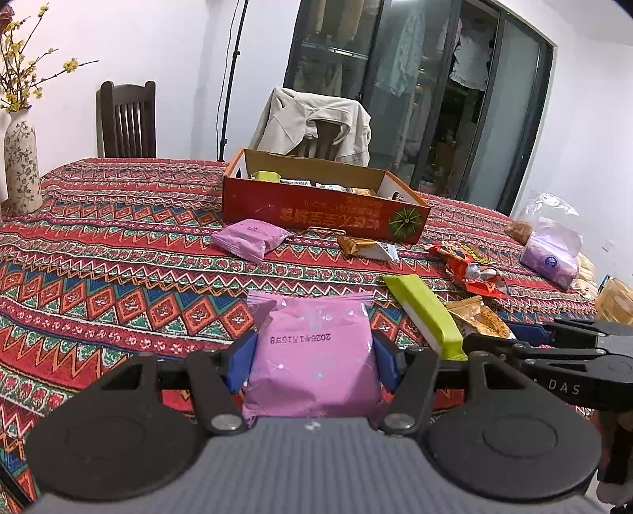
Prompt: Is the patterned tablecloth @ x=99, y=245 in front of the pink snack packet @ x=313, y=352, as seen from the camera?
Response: no

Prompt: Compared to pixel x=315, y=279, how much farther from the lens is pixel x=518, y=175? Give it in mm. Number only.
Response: 1857

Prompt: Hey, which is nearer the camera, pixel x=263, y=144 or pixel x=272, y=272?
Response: pixel x=272, y=272

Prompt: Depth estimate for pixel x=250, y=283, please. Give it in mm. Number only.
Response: 304

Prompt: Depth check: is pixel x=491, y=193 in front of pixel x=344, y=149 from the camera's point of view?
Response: no

